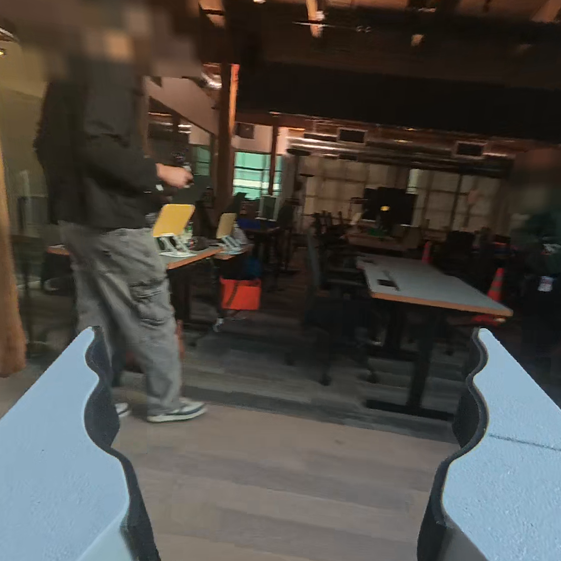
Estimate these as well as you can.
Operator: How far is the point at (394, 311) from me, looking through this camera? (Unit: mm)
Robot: 3403 mm
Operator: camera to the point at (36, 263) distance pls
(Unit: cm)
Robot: 352.8 cm
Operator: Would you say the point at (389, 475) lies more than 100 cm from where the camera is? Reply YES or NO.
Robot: YES
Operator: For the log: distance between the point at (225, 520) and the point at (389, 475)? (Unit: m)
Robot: 0.805 m
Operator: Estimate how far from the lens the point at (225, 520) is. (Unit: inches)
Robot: 56.7 in
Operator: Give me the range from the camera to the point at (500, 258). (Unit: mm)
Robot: 3882 mm
